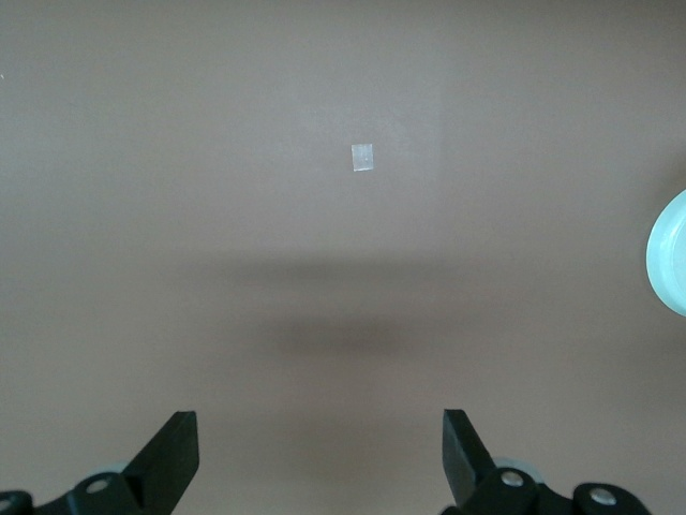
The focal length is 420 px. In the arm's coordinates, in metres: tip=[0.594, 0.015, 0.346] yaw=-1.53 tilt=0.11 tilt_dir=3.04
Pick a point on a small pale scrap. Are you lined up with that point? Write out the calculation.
Small pale scrap: at (362, 152)
Spot straight below the gripper: (342, 256)
Error right in the image: about 0.027 m
Error up in the image: about 0.123 m
Image right, in the arm's axes = (cos(yaw), sin(yaw)) = (cos(-1.53), sin(-1.53)) = (0.041, -0.999)
Image up, in the arm's axes = (-sin(yaw), cos(yaw)) = (0.999, 0.041)
Move = error right * image right + error up * image up = 0.027 * (0.041, -0.999) + 0.123 * (0.999, 0.041) = (0.124, -0.022) m
Goal = tip + move = (0.594, 0.015) + (0.124, -0.022) = (0.718, -0.007) m
Distance to move = sqrt(0.124^2 + (-0.022)^2) = 0.126 m
Lined up (within 0.02 m)? 0.126 >= 0.02, so no
